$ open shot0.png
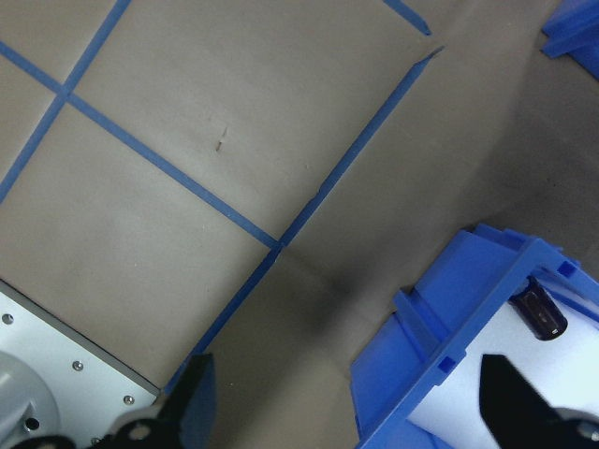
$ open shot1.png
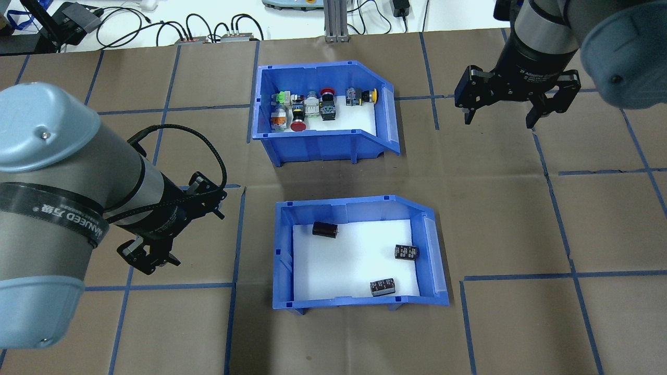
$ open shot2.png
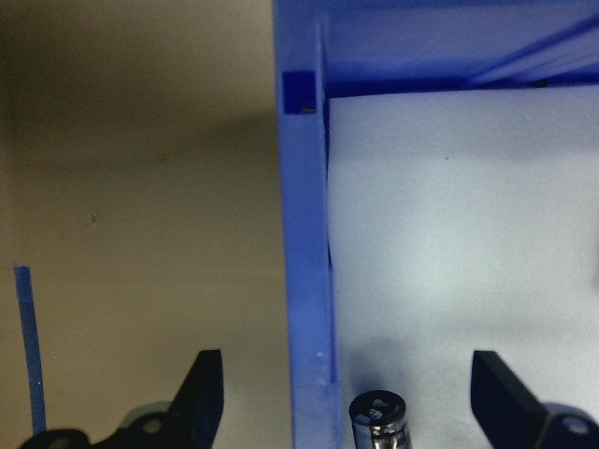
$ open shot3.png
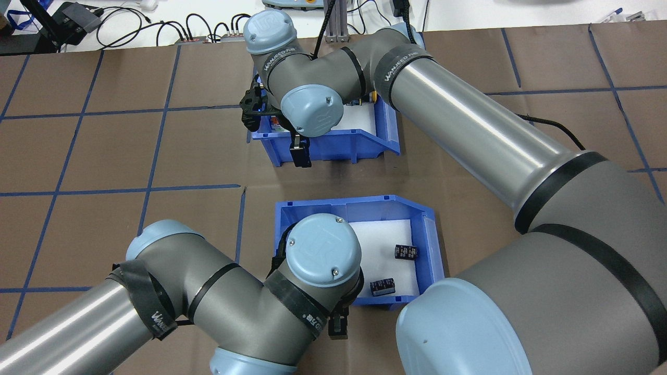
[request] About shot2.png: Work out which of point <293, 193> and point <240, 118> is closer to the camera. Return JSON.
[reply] {"result": "point <293, 193>"}
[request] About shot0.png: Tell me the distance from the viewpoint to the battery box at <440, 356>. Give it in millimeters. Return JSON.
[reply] {"result_mm": 265}
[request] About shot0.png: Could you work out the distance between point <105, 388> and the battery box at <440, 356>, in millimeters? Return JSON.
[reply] {"result_mm": 330}
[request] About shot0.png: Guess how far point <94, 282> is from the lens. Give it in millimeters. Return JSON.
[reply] {"result_mm": 413}
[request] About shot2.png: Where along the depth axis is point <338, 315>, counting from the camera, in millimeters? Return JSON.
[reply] {"result_mm": 238}
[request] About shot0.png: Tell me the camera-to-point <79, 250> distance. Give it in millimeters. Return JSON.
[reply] {"result_mm": 408}
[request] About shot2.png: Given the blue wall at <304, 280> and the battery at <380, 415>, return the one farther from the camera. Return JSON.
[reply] {"result": "battery"}
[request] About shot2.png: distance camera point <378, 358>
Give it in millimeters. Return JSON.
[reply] {"result_mm": 241}
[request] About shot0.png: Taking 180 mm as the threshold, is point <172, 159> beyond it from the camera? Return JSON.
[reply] {"result": true}
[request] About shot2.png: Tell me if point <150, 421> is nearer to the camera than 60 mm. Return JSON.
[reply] {"result": false}
